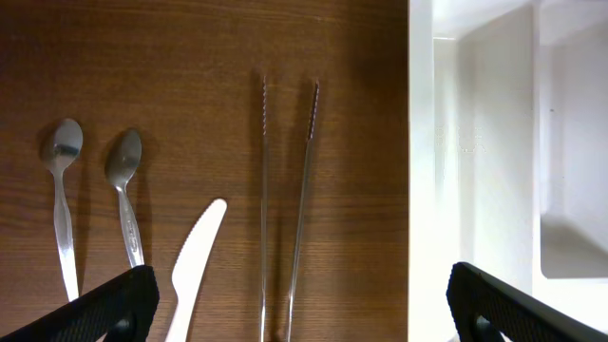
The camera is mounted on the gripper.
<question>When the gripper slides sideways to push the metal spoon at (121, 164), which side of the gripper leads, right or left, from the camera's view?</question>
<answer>left</answer>
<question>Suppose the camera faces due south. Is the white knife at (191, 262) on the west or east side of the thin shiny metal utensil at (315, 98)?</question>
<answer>east</answer>
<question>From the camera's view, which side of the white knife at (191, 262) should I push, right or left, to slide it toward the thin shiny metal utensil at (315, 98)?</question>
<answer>left</answer>
